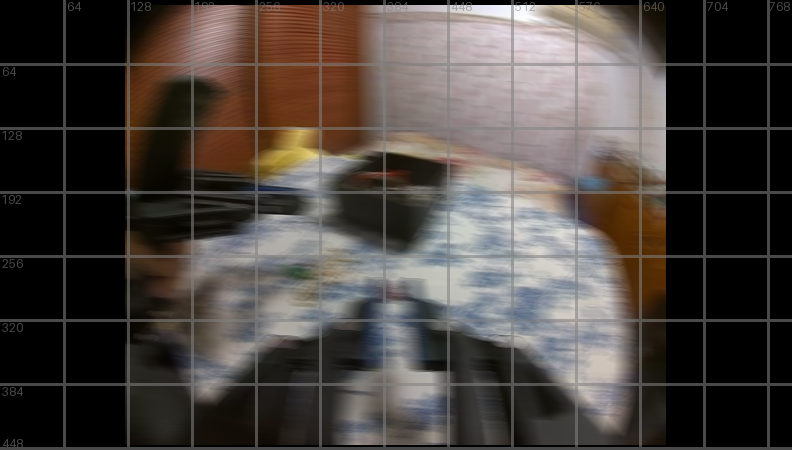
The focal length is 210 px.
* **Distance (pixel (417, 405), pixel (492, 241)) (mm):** 206
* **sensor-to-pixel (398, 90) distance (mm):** 1855
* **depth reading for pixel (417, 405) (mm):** 115
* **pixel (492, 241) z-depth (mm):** 246
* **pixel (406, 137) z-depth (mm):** 1367
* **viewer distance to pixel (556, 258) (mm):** 216
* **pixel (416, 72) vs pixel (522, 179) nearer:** pixel (522, 179)
